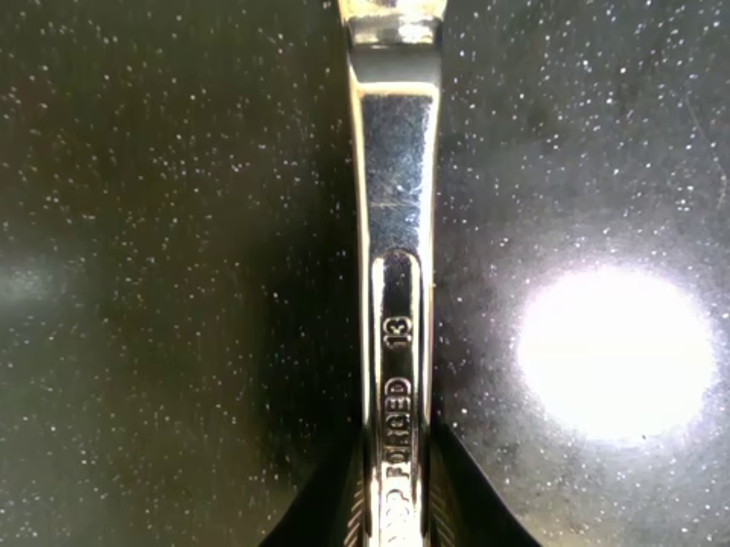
Q: Let me know the depth of the spot at [216, 455]. (in inches) A rough figure will do. Just the number.
A: 4
Q: distance the spot at [46, 126] and the spot at [216, 455]
(in inches) A rough figure will do. Just the number.
A: 3
Q: Guess how far the spot at [58, 222] is from the lens. (in inches) A rough figure will do. Just the number.
A: 4
Q: Length of the straight line joining the spot at [434, 166] and the spot at [694, 152] (inches)? A rough figure will do. Just the number.
A: 2
Q: Estimate the distance between the camera and the spot at [434, 166]. (in inches) A rough figure will do. Just the number.
A: 3
